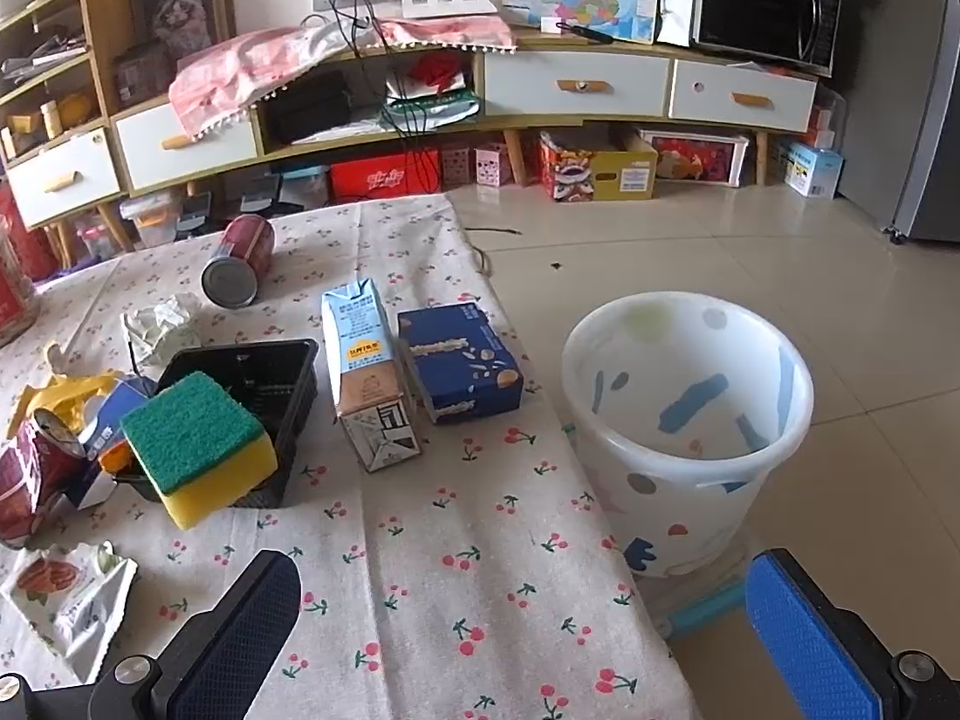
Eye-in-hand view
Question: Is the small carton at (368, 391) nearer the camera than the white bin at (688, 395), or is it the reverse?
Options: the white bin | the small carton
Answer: the small carton

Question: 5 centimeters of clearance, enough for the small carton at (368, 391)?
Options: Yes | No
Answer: Yes

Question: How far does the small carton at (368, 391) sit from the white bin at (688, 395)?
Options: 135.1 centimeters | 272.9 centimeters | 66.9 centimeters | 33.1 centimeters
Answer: 33.1 centimeters

